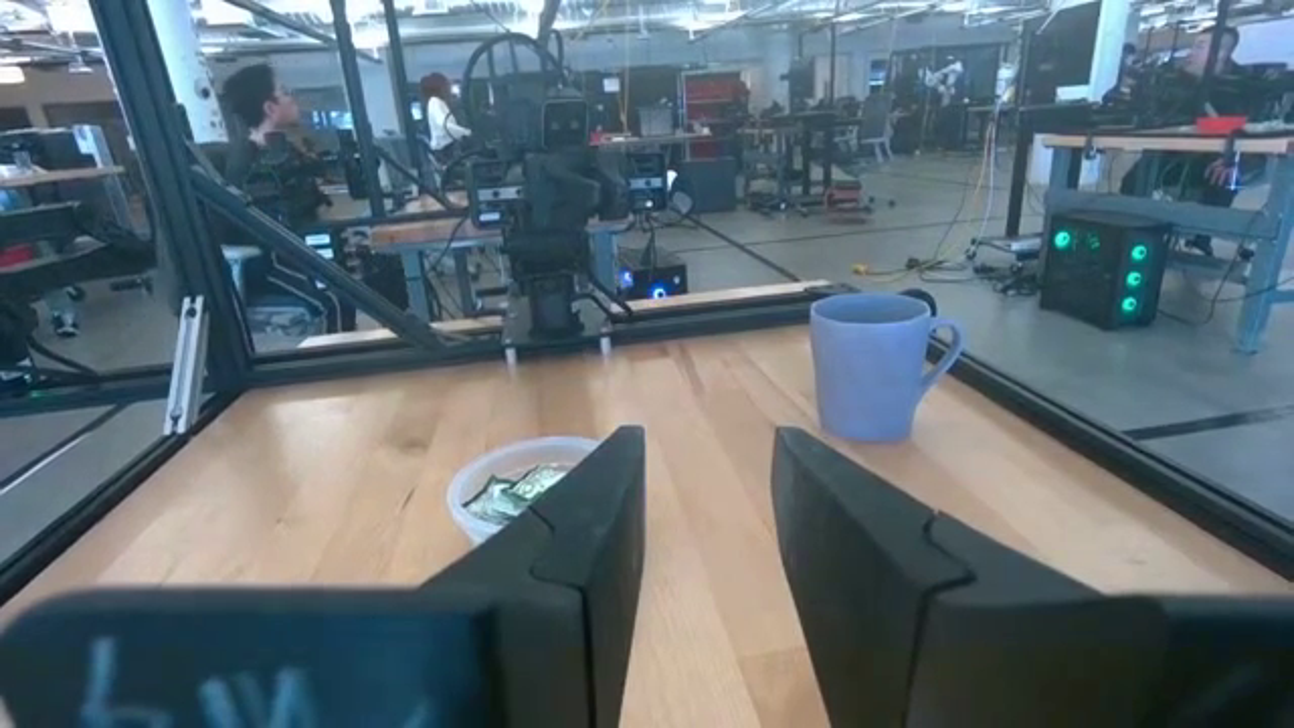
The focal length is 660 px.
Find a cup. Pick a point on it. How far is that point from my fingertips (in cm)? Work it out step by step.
Where the fingertips would meet: at (711, 476), depth ≈ 10.9 cm
Cup: at (878, 365), depth ≈ 48.0 cm
Forward = object depth - fingertip depth = 48.0 - 10.9 = 37.1 cm
Right of the fingertips ≈ 15.8 cm
Down from the fingertips ≈ -1.8 cm
Distance = √(forward² + right² + down²) = √(37.1² + 15.8² + (-1.8)²) = 40.4 cm
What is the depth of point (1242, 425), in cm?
210.2
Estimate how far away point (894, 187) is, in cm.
471.0
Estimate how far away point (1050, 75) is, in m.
3.174
